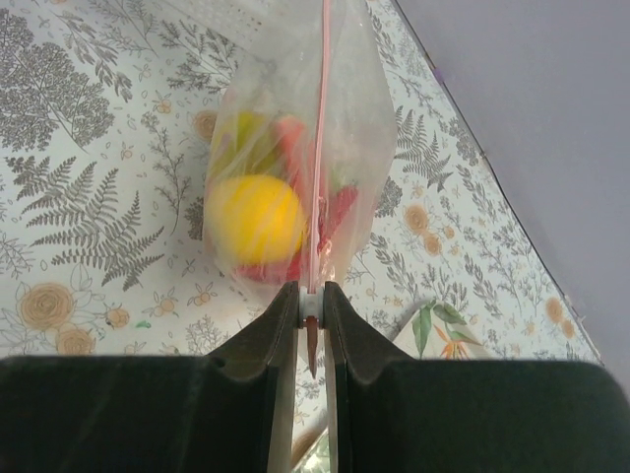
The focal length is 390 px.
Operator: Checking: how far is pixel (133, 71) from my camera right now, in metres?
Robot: Its depth is about 0.405 m.
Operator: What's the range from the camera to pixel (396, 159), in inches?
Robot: Pixel (396, 159) sits about 21.0 in away.
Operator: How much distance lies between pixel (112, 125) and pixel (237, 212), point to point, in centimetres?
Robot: roughly 21.8 cm
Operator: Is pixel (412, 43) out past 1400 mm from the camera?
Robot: No.
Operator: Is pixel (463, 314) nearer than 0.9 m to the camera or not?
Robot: Yes.
